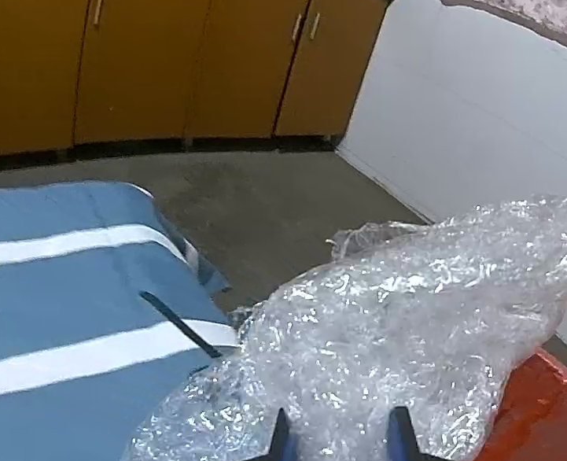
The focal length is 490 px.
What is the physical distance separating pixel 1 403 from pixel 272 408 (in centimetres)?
20.8

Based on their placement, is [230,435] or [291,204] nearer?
[230,435]

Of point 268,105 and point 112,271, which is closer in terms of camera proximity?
point 112,271

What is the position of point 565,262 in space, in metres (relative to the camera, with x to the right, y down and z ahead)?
(0.085, 0.007, 0.128)

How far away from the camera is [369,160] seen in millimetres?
2013

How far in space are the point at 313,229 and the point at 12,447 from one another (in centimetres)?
134.7

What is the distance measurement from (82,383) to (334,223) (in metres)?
1.372

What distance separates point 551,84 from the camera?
127.2 cm

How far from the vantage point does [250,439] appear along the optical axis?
0.371 feet

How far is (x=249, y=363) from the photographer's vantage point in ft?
0.407

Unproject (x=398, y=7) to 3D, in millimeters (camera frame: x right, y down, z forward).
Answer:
(435, -928, 1792)

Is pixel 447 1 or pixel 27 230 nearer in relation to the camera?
pixel 27 230

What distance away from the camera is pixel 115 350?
289 millimetres

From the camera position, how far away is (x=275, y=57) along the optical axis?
69.00 inches

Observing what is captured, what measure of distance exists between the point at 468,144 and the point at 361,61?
63.5cm

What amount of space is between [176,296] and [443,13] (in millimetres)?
1666

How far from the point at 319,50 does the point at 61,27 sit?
3.200ft

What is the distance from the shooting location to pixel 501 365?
12.1 cm

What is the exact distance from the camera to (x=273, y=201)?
1645 mm

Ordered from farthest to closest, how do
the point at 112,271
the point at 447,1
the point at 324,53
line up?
the point at 324,53
the point at 447,1
the point at 112,271

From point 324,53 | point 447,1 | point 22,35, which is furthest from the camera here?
point 324,53

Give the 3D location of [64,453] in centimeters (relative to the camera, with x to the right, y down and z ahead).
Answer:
(-12.1, 11.2, 21.9)

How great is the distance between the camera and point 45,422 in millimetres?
232
